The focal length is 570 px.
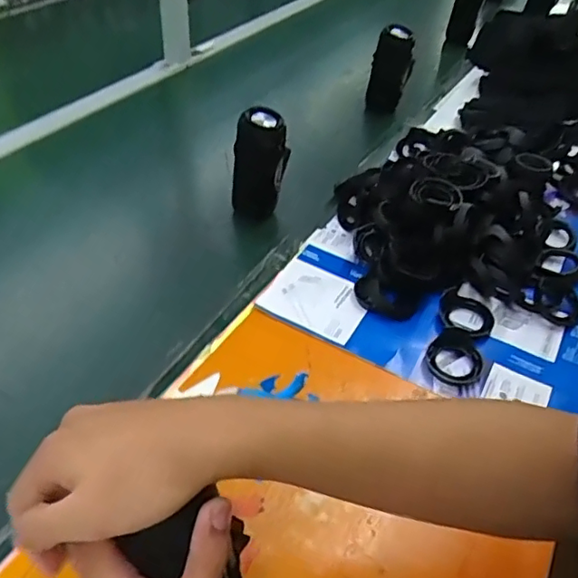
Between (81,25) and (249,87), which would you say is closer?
(249,87)

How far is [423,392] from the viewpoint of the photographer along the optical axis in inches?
23.61

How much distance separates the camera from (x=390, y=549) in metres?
0.481

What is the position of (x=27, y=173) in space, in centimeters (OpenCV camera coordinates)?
(-67.2, -29.7, 147.4)

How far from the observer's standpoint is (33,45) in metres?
1.491

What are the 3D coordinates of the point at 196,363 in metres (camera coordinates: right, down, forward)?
(-0.100, 0.080, 0.615)

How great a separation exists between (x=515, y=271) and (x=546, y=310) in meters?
0.060

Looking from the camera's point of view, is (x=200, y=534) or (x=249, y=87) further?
(x=249, y=87)

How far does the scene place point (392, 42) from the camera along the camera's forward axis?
1016 mm

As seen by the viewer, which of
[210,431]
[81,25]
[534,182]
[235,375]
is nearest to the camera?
[210,431]

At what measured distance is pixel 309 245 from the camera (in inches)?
29.95

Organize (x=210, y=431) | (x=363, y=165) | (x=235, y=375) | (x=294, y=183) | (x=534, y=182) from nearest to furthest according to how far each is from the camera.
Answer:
(x=210, y=431) → (x=235, y=375) → (x=534, y=182) → (x=363, y=165) → (x=294, y=183)

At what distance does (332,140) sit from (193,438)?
928 millimetres

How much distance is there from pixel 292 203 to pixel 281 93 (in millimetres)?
246

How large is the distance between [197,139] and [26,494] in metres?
1.164

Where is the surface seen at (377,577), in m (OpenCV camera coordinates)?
(0.072, 0.235, 0.466)

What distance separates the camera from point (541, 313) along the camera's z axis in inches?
27.29

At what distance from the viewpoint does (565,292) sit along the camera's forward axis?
0.727 m

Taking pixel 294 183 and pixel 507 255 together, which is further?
pixel 294 183

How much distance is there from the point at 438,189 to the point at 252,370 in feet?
1.070

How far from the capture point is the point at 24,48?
1480mm

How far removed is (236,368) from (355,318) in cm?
15.8

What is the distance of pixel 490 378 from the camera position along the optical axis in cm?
62.3
